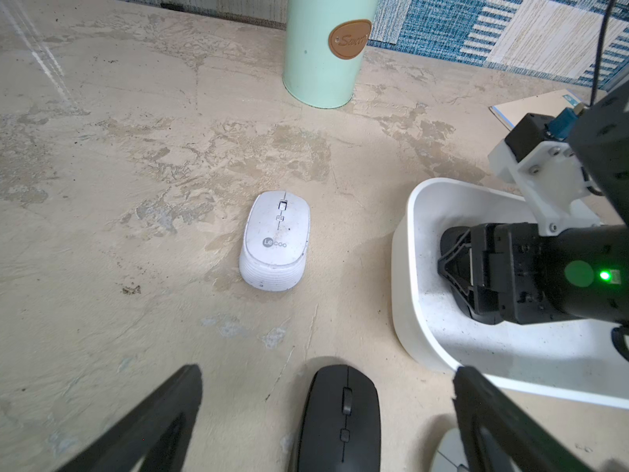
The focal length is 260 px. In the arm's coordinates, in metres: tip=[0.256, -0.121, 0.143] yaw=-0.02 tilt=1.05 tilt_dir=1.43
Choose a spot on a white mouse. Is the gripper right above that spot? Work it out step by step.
White mouse: at (278, 227)
Going straight down, the gripper lands at: (294, 395)
Gap right in the picture ≈ -0.026 m
Gap up in the picture ≈ 0.118 m
Picture right, in the arm's axes = (cos(yaw), sin(yaw)) = (cos(-0.02), sin(-0.02)) = (1.000, -0.020)
Picture up, in the arm's axes = (-sin(yaw), cos(yaw)) = (0.020, 1.000)
Move = gap right · picture right + gap up · picture up = -0.026 · (1.000, -0.020) + 0.118 · (0.020, 1.000) = (-0.024, 0.119) m
Target = tip + move = (0.256, -0.121) + (-0.024, 0.119) = (0.232, -0.002) m
Length of the move = √((-0.024)² + 0.119²) = 0.121 m
Lined up (within 0.02 m)? 0.121 ≥ 0.02, so no
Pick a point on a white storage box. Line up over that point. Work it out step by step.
White storage box: at (556, 359)
Going straight down, the gripper lands at: (294, 395)
Gap right in the picture ≈ 0.249 m
Gap up in the picture ≈ 0.030 m
Picture right, in the arm's axes = (cos(yaw), sin(yaw)) = (cos(-0.02), sin(-0.02)) = (1.000, -0.020)
Picture up, in the arm's axes = (-sin(yaw), cos(yaw)) = (0.020, 1.000)
Move = gap right · picture right + gap up · picture up = 0.249 · (1.000, -0.020) + 0.030 · (0.020, 1.000) = (0.250, 0.025) m
Target = tip + move = (0.256, -0.121) + (0.250, 0.025) = (0.506, -0.096) m
Length of the move = √(0.250² + 0.025²) = 0.251 m
Already lined up (within 0.02 m)? 0.251 ≥ 0.02, so no
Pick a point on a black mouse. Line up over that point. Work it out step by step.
Black mouse: at (338, 443)
Going straight down, the gripper lands at: (294, 395)
Gap right in the picture ≈ 0.028 m
Gap up in the picture ≈ -0.025 m
Picture right, in the arm's axes = (cos(yaw), sin(yaw)) = (cos(-0.02), sin(-0.02)) = (1.000, -0.020)
Picture up, in the arm's axes = (-sin(yaw), cos(yaw)) = (0.020, 1.000)
Move = gap right · picture right + gap up · picture up = 0.028 · (1.000, -0.020) + (-0.025) · (0.020, 1.000) = (0.028, -0.026) m
Target = tip + move = (0.256, -0.121) + (0.028, -0.026) = (0.284, -0.147) m
Length of the move = √(0.028² + (-0.026)²) = 0.038 m
Already lined up (within 0.02 m)? 0.038 ≥ 0.02, so no
